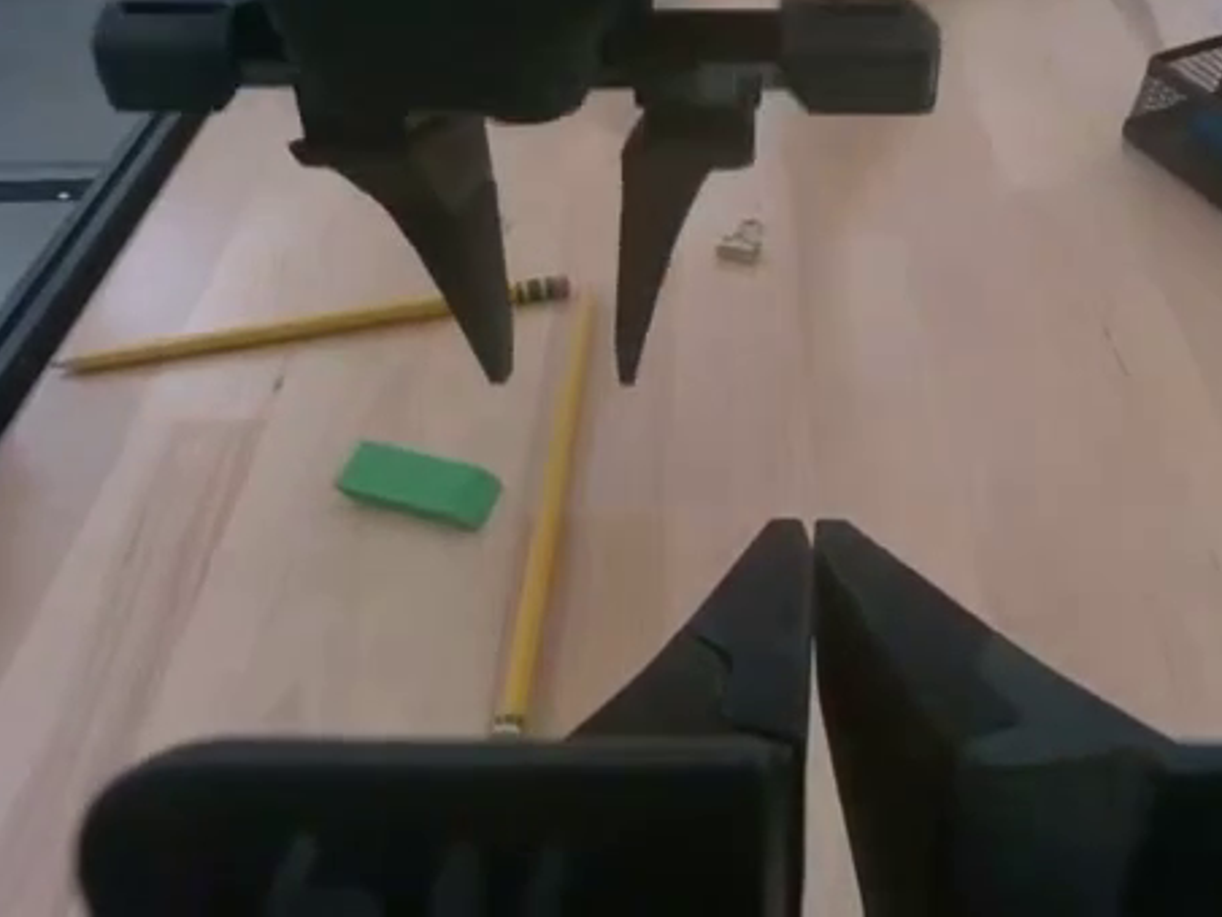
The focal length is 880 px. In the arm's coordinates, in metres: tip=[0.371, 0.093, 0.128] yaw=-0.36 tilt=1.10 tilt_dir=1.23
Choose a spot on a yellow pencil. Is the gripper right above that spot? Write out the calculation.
Yellow pencil: at (544, 290)
Spot straight below the gripper: (794, 882)
Gap right in the picture ≈ -0.087 m
Gap up in the picture ≈ 0.206 m
Picture right, in the arm's axes = (cos(yaw), sin(yaw)) = (cos(-0.36), sin(-0.36)) = (0.936, -0.352)
Picture up, in the arm's axes = (-sin(yaw), cos(yaw)) = (0.352, 0.936)
Move = gap right * picture right + gap up * picture up = -0.087 * (0.936, -0.352) + 0.206 * (0.352, 0.936) = (-0.009, 0.223) m
New position = tip + move = (0.371, 0.093) + (-0.009, 0.223) = (0.362, 0.316) m
Length of the move = sqrt((-0.009)^2 + 0.223^2) = 0.223 m
Lined up (within 0.02 m)? 0.223 >= 0.02, so no
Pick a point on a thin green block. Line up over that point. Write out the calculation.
Thin green block: at (398, 480)
Spot straight below the gripper: (794, 882)
Gap right in the picture ≈ -0.122 m
Gap up in the picture ≈ 0.116 m
Picture right, in the arm's axes = (cos(yaw), sin(yaw)) = (cos(-0.36), sin(-0.36)) = (0.936, -0.352)
Picture up, in the arm's axes = (-sin(yaw), cos(yaw)) = (0.352, 0.936)
Move = gap right * picture right + gap up * picture up = -0.122 * (0.936, -0.352) + 0.116 * (0.352, 0.936) = (-0.073, 0.152) m
New position = tip + move = (0.371, 0.093) + (-0.073, 0.152) = (0.298, 0.245) m
Length of the move = sqrt((-0.073)^2 + 0.152^2) = 0.169 m
Lined up before moving (within 0.02 m)? 0.169 >= 0.02, so no
